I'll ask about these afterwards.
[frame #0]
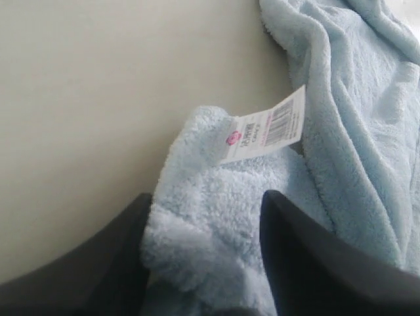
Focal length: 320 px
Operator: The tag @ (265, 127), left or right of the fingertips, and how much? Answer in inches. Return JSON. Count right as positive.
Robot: {"right_in": 0.9}
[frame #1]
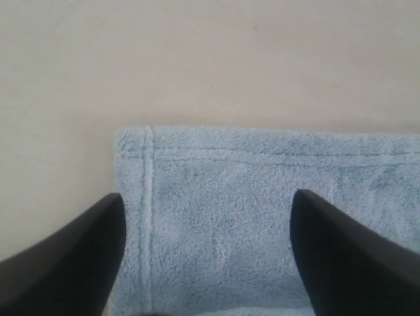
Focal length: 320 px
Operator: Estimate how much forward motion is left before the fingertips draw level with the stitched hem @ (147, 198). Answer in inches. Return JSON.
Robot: {"answer_in": 2.8}
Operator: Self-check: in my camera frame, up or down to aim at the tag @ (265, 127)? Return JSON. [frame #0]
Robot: {"answer": "up"}
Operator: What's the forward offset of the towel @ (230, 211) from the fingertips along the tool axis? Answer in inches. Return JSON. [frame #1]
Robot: {"answer_in": 2.8}
